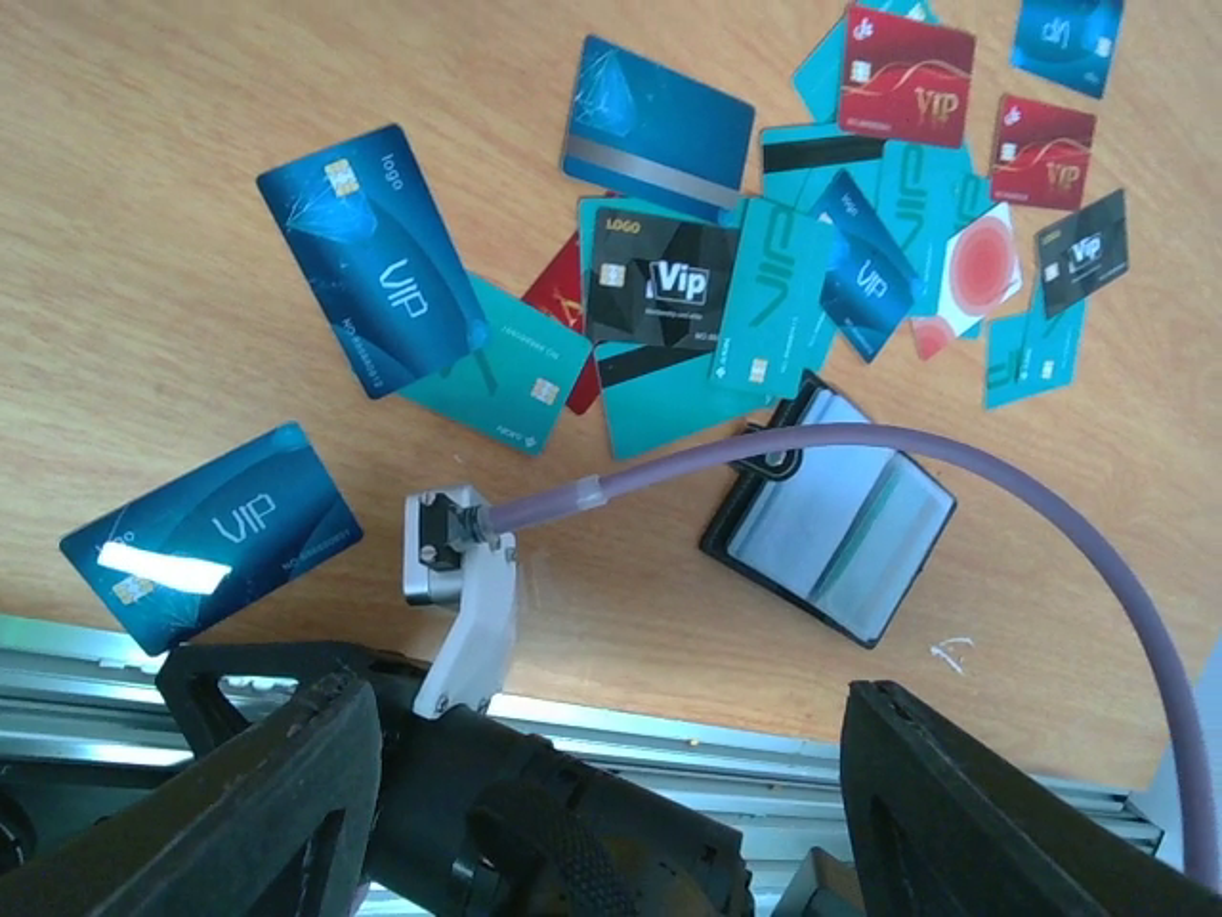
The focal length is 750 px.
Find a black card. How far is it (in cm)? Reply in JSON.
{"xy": [659, 285], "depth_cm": 32.2}
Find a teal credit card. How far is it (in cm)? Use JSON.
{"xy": [506, 390], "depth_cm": 30.4}
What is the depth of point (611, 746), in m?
0.39
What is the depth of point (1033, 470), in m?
0.48
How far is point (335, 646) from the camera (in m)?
0.23
